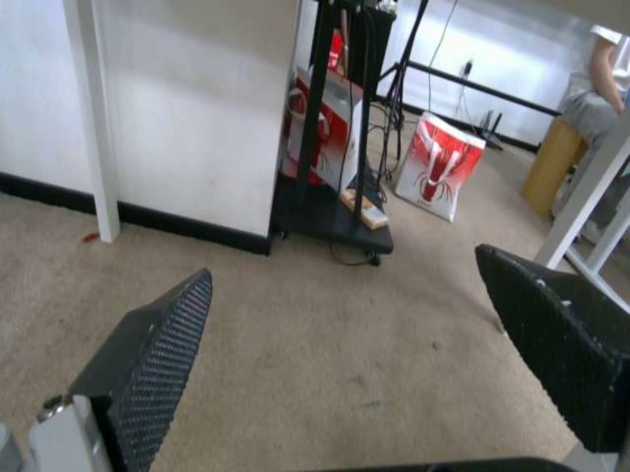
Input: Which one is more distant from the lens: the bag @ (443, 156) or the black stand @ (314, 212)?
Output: bag
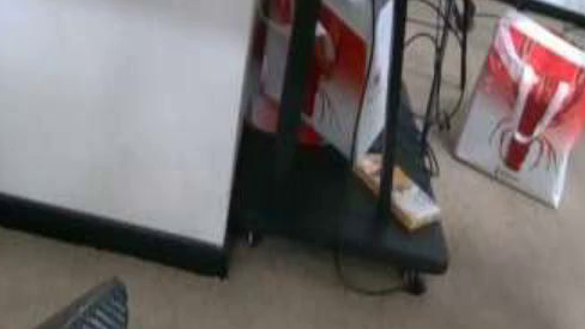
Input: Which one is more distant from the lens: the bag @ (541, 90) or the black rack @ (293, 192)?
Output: bag
